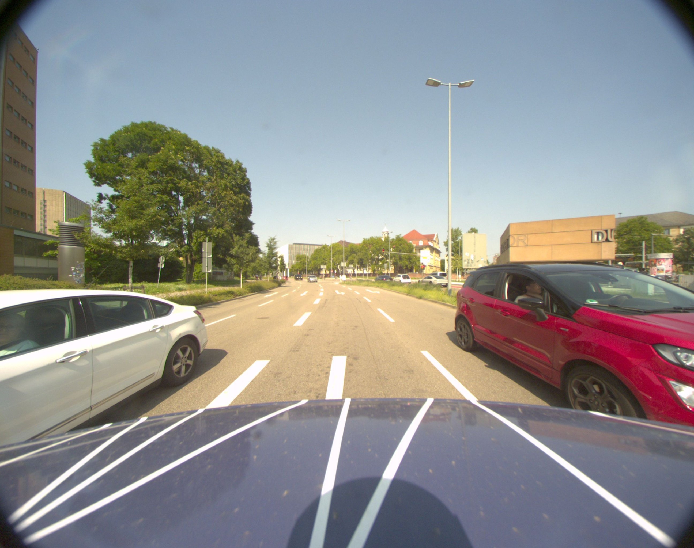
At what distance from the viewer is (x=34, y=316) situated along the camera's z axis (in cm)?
219

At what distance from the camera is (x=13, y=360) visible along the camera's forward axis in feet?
6.86

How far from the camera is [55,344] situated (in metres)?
2.18

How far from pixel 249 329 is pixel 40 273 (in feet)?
85.1

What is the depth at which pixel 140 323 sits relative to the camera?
3061mm

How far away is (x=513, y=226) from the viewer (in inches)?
1157

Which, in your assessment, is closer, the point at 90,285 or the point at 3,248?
the point at 90,285

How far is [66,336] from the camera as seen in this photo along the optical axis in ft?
7.50

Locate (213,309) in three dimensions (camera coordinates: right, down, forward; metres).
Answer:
(-7.18, 1.75, 12.98)

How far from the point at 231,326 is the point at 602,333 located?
29.9 feet

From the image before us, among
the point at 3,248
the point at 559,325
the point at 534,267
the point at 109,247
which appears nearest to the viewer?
the point at 559,325

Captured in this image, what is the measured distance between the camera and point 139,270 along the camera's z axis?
3252cm

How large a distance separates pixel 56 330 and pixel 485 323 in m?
5.07

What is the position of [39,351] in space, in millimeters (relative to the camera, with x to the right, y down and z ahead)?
(-2851, 688, 2252)

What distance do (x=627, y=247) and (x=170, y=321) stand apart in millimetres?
121471

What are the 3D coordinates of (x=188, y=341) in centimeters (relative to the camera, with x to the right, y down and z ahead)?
(-244, 99, 374)

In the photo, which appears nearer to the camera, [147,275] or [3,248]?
[3,248]

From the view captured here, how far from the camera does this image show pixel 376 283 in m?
28.6

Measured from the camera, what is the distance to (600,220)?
1018 inches

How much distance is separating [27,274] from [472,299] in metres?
31.3

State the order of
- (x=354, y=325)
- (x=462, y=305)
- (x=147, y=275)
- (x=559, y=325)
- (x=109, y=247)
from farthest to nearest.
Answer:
(x=147, y=275) > (x=109, y=247) > (x=354, y=325) > (x=462, y=305) > (x=559, y=325)

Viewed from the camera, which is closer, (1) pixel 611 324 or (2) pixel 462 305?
(1) pixel 611 324

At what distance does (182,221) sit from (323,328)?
25255mm
